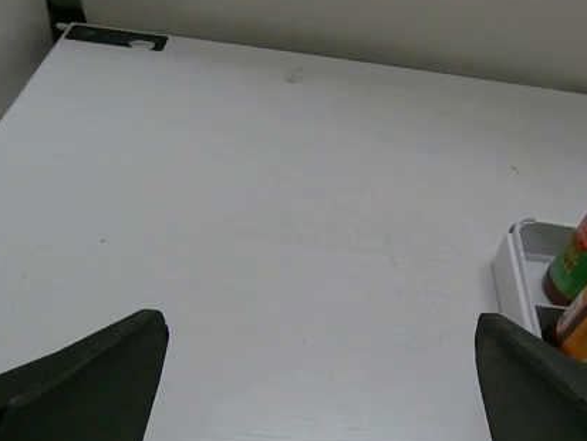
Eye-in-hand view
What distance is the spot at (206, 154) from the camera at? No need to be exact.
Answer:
Estimated at 54cm.
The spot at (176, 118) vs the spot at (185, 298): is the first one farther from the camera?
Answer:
Yes.
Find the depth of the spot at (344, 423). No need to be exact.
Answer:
Somewhere near 36cm.
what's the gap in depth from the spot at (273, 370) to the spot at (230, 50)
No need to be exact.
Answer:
The spot at (230, 50) is 29cm farther back.
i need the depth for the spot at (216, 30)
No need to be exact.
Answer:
I'd say 71cm.
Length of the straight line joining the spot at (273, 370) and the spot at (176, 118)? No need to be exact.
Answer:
30cm
